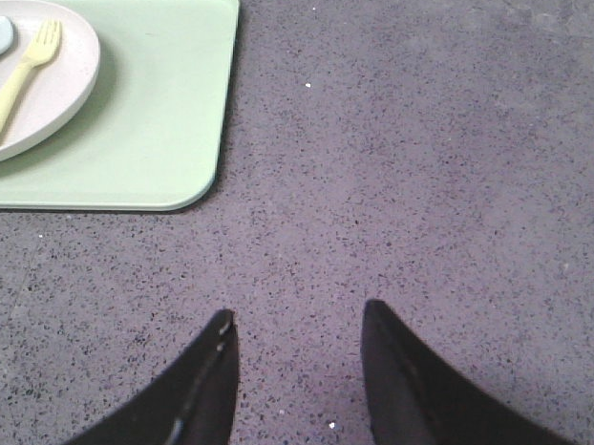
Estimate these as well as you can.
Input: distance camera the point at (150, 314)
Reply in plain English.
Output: It's 0.291 m away.
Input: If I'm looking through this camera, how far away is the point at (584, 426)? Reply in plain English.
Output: I'd say 0.256 m.
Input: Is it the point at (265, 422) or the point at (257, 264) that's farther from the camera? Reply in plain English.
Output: It would be the point at (257, 264).
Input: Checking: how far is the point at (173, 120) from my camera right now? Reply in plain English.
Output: 0.377 m.
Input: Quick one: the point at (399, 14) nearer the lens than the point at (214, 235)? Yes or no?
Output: No.
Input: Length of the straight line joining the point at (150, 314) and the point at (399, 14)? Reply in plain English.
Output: Estimated: 0.361 m.
